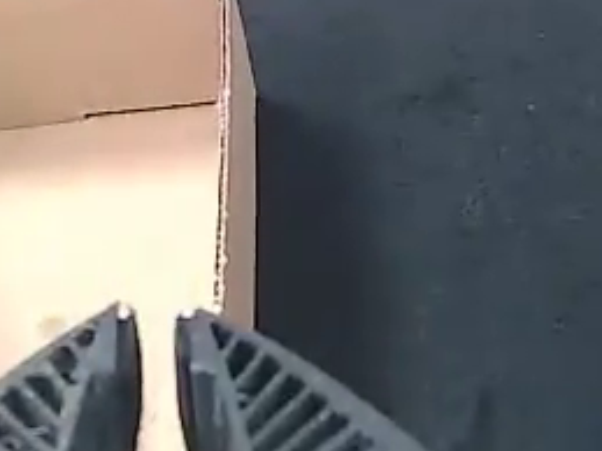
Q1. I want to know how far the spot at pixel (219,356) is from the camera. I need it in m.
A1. 0.124 m

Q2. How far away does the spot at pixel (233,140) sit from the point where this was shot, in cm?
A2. 24.5 cm

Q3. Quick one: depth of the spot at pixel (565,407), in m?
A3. 0.231 m

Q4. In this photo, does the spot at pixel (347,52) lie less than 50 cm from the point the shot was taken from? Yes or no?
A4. Yes

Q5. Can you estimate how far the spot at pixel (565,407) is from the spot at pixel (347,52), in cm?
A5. 12.0 cm

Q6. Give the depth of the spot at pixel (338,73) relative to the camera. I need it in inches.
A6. 11.6 in

